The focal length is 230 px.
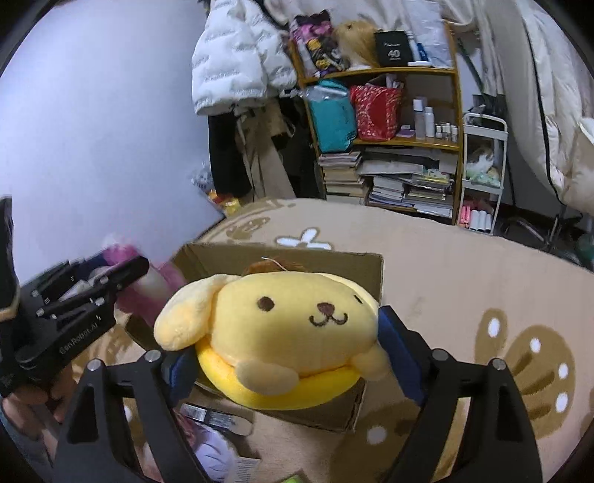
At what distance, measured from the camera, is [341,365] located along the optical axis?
8.4 cm

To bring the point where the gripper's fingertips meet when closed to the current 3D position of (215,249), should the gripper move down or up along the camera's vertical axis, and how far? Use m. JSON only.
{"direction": "up", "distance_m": 0.033}

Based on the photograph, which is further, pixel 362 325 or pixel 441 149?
pixel 441 149

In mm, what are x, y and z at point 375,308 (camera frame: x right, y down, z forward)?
(38, 30, 104)

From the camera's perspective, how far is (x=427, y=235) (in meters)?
0.361

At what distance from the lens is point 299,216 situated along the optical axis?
50.6 cm

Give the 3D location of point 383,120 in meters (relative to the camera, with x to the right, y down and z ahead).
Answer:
(0.365, -0.526, 0.808)

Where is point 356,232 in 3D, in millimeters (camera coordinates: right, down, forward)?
(112, -25, 413)

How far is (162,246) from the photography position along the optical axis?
1.121 m

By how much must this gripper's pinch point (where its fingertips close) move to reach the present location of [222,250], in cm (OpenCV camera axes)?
(-8.8, -3.1, 13.0)

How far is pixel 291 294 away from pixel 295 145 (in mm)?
1167

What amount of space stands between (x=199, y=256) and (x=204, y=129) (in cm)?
114.5

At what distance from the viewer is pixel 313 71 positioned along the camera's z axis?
2.599ft

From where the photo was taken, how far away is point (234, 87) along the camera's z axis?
664 millimetres

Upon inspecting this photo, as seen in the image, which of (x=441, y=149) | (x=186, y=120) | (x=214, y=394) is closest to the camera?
(x=214, y=394)

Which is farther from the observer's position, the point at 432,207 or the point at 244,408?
the point at 432,207

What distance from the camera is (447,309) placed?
24.1cm

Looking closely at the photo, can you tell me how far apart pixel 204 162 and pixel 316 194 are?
2.204 ft

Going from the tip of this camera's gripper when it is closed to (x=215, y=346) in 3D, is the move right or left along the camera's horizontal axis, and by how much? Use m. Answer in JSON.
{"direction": "left", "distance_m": 0.032}

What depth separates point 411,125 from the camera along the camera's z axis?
0.884 meters

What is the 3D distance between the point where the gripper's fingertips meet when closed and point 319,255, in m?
0.088

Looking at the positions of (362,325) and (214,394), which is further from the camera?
(214,394)

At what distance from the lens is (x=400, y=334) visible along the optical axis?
0.081 m

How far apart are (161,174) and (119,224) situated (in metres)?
0.345

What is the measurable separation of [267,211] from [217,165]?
2.067 ft

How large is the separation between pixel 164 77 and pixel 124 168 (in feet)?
1.786

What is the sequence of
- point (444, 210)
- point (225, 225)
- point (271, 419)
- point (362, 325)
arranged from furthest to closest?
1. point (444, 210)
2. point (225, 225)
3. point (271, 419)
4. point (362, 325)
